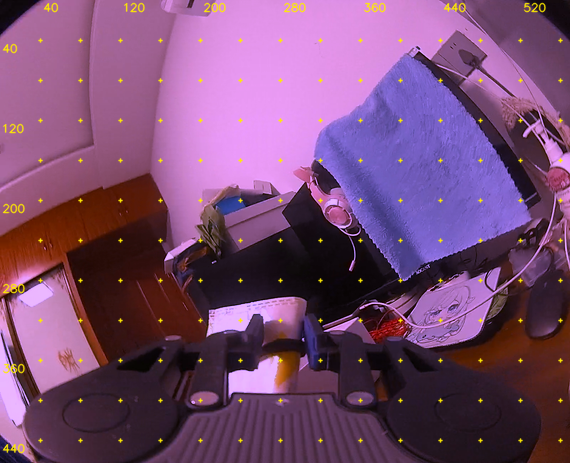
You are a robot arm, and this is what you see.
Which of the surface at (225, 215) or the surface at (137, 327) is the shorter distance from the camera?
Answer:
The surface at (225, 215).
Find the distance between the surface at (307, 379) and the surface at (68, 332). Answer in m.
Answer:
2.09 metres.
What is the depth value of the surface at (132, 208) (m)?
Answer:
2.00 metres.
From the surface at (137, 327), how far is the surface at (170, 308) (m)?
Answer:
0.40 metres.
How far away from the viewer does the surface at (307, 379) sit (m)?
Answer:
0.37 metres.
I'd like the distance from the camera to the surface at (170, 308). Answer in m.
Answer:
2.48 metres.
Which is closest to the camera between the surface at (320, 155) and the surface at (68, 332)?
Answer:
The surface at (320, 155).
